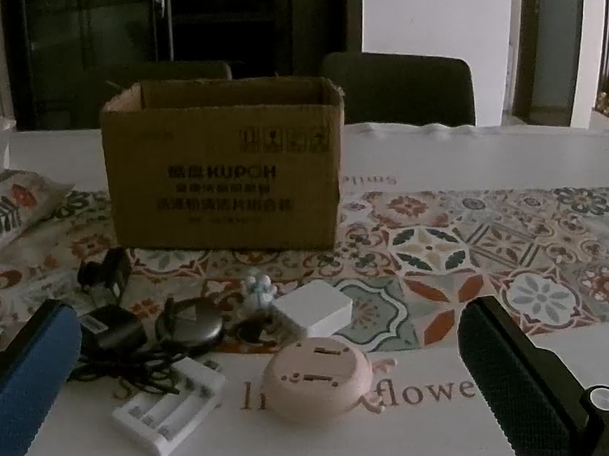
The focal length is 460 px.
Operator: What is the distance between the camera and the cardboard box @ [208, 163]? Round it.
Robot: 41 centimetres
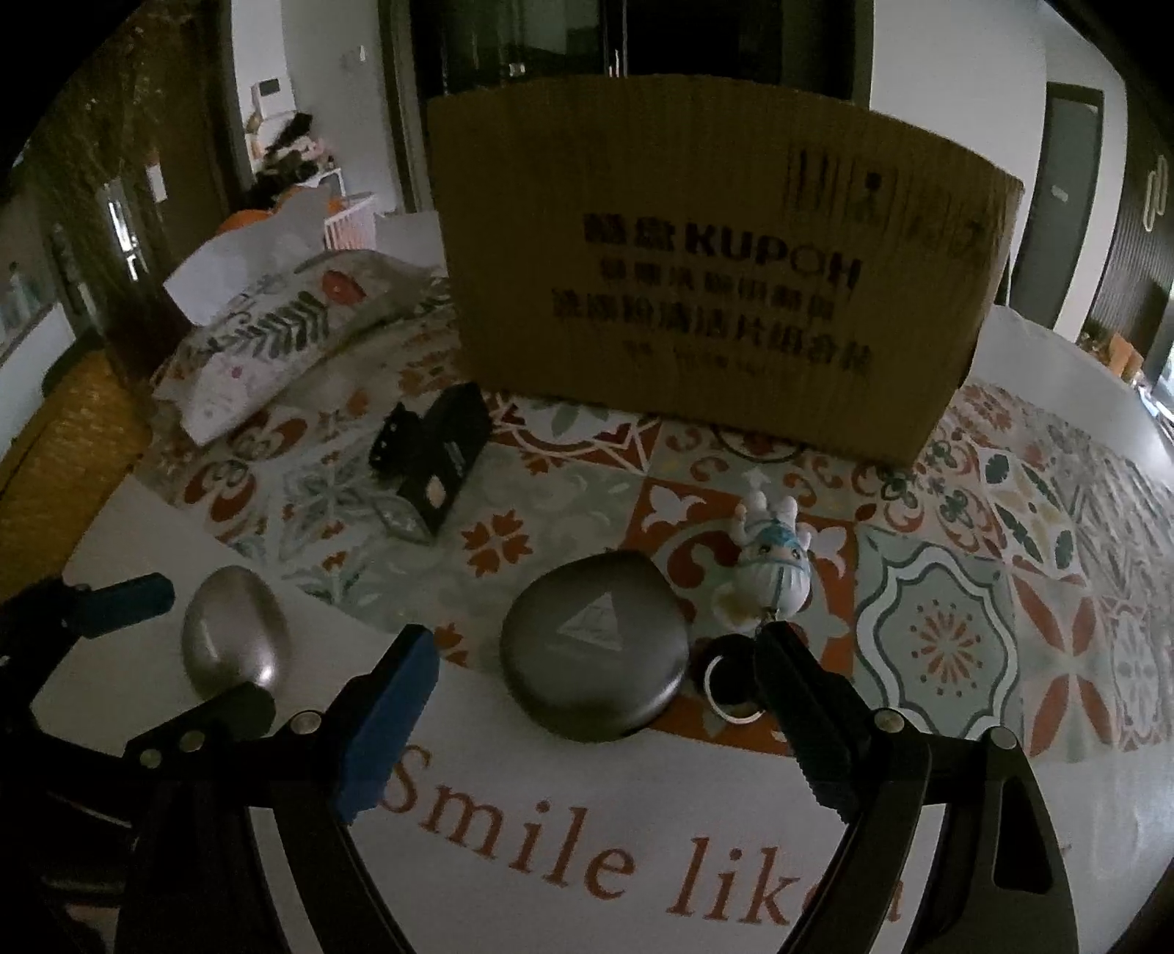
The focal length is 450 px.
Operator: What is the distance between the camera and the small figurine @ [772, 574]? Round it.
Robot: 13 centimetres
